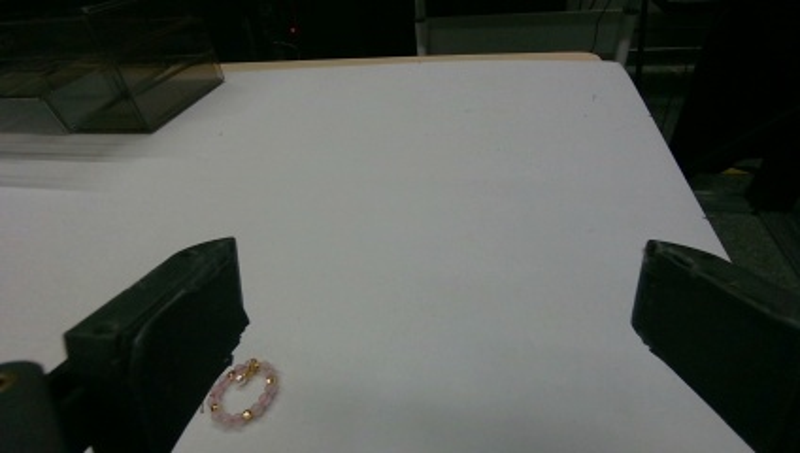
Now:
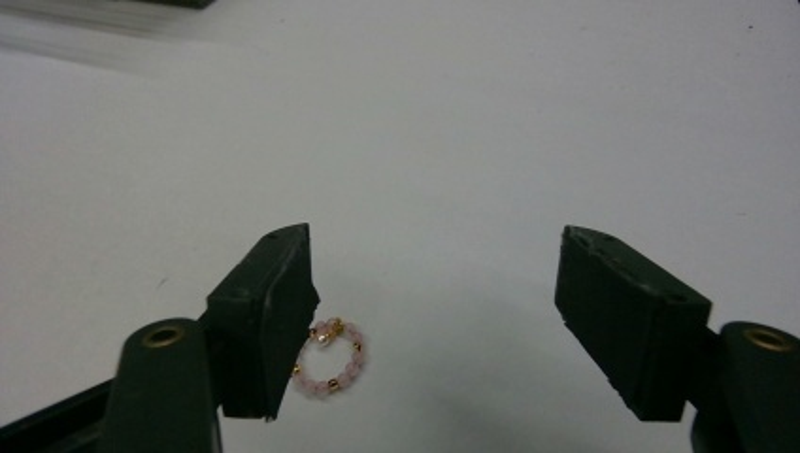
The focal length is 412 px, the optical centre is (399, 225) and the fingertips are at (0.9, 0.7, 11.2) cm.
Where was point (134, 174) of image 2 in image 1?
[79, 271]
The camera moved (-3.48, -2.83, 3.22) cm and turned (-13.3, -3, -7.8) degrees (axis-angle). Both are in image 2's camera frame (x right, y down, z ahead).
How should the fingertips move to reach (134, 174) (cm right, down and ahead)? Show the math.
Same point in image 1: (79, 271)
Lens distortion: small
Without the rotation = (79, 271) rotated by (13.3, 3, 7.8) degrees = (112, 134)
Disparity in y = 134 − 174 = -40 px
Pixels from centre = 134 − 225 = -91 px
Depth = (focal length × move down − pixels from centre × move ahead) ÷ disparity = (412 × (-2.83) − (-91) × 3.22) ÷ (-40) = (-1165.96 − (-293.02)) ÷ (-40) = -872.94 ÷ (-40) = 21.8 cm
Right of the camera = (x − centre x) × depth ÷ focal length = (134 − 399) × 21.8 ÷ 412 = -14.0 cm
Down from the camera = (y − centre y) × depth ÷ focal length = (174 − 225) × 21.8 ÷ 412 = -2.7 cm
From the fingertips = (right, down, depth) − fingertips = (-14.0, -2.7, 21.8) − (0.9, 0.7, 11.2) = (-14.9, -3.4, 10.6) cm
If I closed now, would that point be between the fingertips? no
